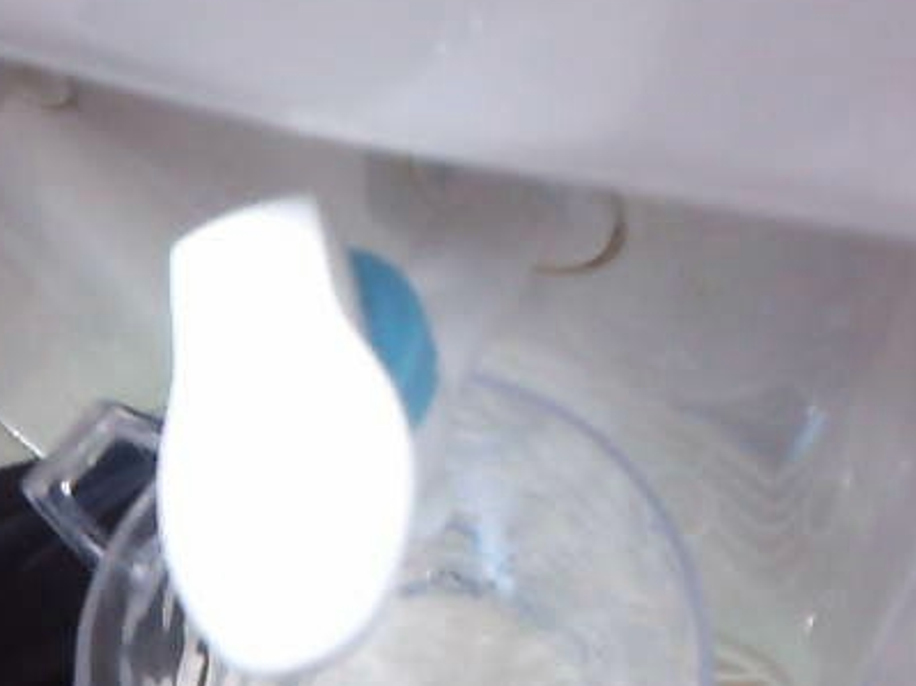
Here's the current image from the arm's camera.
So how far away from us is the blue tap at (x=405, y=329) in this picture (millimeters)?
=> roughly 111 mm
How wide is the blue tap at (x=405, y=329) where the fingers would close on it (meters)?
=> roughly 0.020 m
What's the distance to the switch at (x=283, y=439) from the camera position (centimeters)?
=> roughly 7.9 cm
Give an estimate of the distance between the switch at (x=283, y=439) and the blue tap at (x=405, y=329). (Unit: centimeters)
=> roughly 3.5 cm
